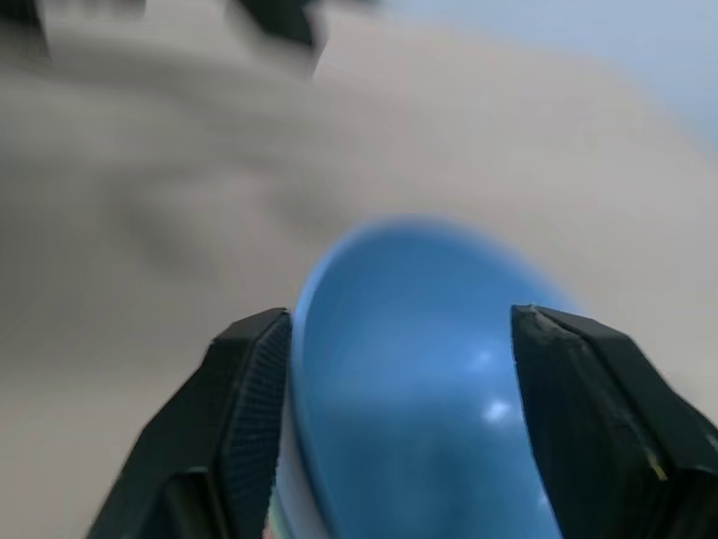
Question: Give me the depth of pixel x=234, y=430. A rough figure will do. Say it as you would aloud.
Answer: six centimetres

Question: Does the gap between the lens and pixel x=539, y=371 exceed 20 centimetres? True or false?
Answer: false

Question: Distance of pixel x=509, y=282 from the lens? A rough figure will do. Say it as you would aloud.
Answer: sixteen centimetres

Question: Could you estimate how far pixel x=583, y=382 is from the camera? A rough figure will do. Say it as you would aloud.
Answer: seven centimetres

